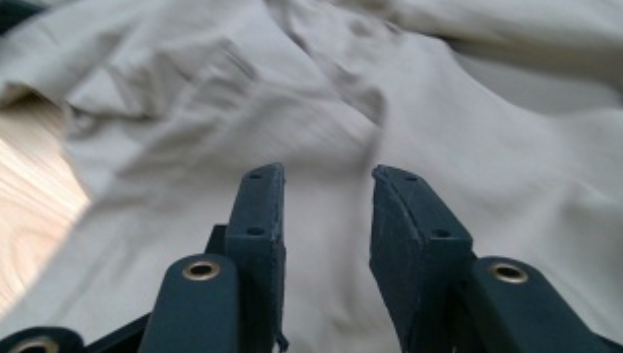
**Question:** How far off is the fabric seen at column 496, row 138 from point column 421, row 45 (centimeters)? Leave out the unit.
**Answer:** 8.3

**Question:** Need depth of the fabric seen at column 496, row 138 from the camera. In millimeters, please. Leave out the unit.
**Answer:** 243

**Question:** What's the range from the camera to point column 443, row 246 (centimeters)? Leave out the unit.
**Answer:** 7.6

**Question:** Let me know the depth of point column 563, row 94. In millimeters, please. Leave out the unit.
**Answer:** 271

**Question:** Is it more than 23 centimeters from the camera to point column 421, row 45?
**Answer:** yes

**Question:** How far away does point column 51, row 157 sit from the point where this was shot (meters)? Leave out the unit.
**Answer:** 0.231

